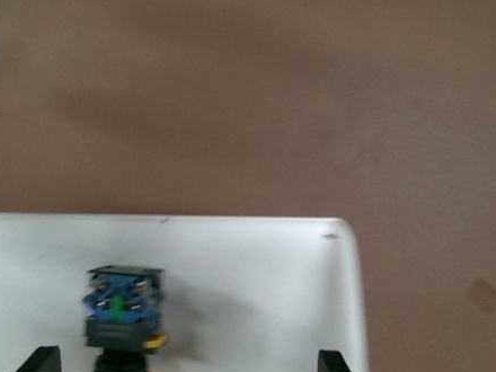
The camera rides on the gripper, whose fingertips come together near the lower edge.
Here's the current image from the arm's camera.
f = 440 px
Question: lateral offset of the yellow button at (120, 347) from the gripper fingers? Tell me briefly.
Answer: Something like 4.3 cm left.

